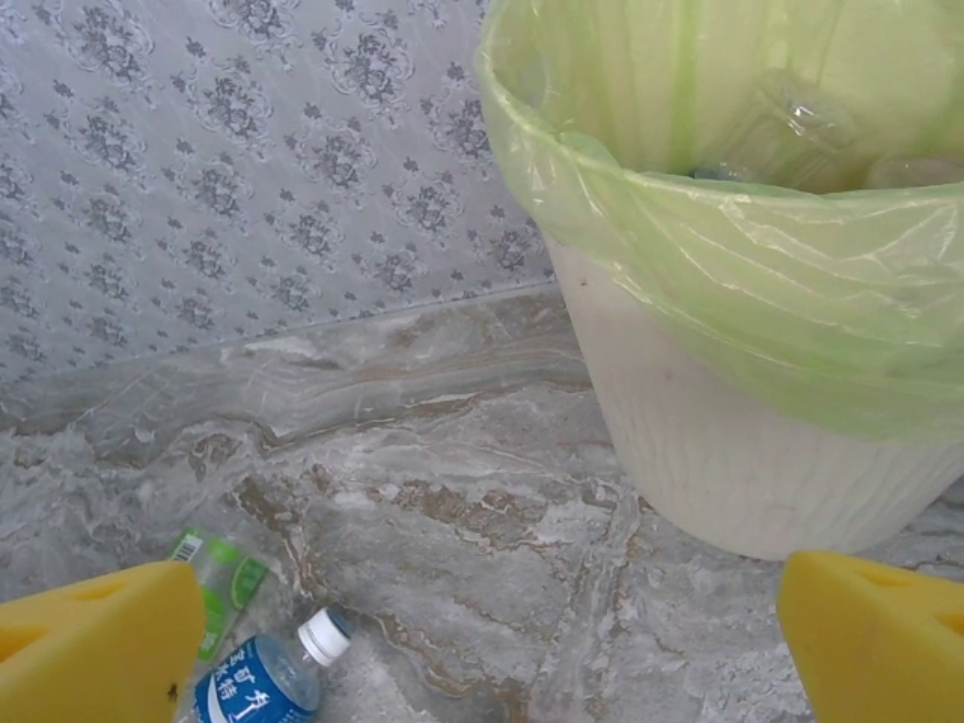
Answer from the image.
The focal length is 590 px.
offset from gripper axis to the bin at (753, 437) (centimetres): 11 right, then 6 down
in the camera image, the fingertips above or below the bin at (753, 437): below
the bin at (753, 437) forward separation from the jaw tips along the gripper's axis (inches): 5
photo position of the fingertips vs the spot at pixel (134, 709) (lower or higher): higher
